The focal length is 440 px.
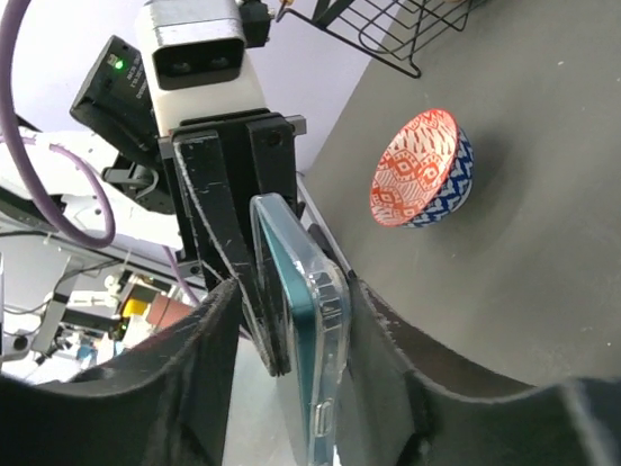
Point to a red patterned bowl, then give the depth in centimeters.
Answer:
(419, 169), 46.0 centimeters

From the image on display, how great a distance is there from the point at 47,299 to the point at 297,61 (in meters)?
0.634

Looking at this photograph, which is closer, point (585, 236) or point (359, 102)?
point (585, 236)

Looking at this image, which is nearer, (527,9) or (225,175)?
(225,175)

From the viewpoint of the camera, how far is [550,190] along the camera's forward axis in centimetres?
33.3

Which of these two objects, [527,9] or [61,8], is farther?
[61,8]

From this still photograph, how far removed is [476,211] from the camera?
0.395 meters

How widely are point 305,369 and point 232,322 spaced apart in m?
0.043

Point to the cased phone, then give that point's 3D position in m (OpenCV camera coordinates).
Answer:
[312,338], at (0.000, 0.031, 0.132)

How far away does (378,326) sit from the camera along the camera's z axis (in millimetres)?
99

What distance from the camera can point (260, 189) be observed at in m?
0.228

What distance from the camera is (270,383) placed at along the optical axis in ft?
1.982

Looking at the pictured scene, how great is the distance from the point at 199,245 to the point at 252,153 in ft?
0.206

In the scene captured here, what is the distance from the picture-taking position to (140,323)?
137.1 centimetres

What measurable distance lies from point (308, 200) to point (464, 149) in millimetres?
402

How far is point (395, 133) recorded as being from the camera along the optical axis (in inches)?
22.53

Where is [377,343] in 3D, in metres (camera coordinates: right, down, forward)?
(0.014, 0.023, 0.092)

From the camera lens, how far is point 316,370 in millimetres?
134

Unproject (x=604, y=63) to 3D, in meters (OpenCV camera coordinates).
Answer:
(0.223, -0.128, 0.331)
